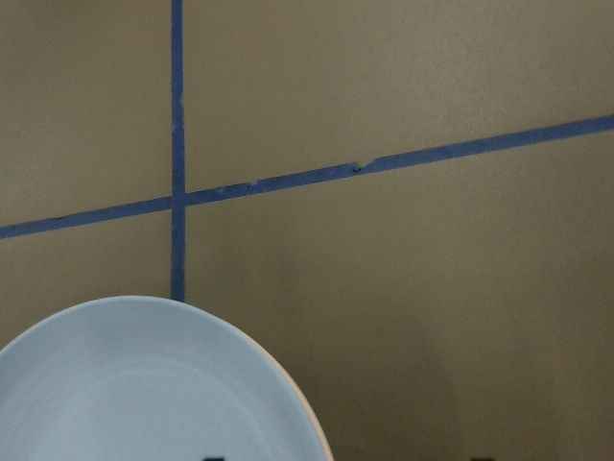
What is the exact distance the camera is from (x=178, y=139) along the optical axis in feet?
1.08

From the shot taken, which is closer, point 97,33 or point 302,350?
point 302,350

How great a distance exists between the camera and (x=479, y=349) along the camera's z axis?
0.24 m

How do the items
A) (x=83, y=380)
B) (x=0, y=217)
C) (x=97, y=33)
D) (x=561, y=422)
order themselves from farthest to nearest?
(x=97, y=33), (x=0, y=217), (x=83, y=380), (x=561, y=422)

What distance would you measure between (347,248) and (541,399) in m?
0.13

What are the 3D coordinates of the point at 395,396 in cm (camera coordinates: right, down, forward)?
(4.8, 9.2, 24.5)

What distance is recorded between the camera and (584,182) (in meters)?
0.26

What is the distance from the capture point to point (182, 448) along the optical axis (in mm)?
240

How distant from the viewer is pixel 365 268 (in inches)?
10.66

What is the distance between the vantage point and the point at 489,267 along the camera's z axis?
25.7 cm

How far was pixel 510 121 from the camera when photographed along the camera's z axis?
28.2 centimetres

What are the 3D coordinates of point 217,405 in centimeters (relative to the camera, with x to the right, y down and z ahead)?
(-5.0, 9.7, 24.3)

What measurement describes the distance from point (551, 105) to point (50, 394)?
1.138 ft

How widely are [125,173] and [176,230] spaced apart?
6.7cm

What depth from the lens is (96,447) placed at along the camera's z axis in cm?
24.8

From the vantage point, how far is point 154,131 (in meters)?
0.34

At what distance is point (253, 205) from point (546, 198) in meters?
0.18

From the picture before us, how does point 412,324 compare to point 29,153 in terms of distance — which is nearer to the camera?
point 412,324

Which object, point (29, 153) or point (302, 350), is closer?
point (302, 350)

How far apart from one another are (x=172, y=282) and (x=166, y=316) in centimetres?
5.5

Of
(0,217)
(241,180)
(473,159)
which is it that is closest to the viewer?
(473,159)

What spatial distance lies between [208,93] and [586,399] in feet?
1.02

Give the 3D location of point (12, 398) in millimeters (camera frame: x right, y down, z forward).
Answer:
(-163, 93, 244)
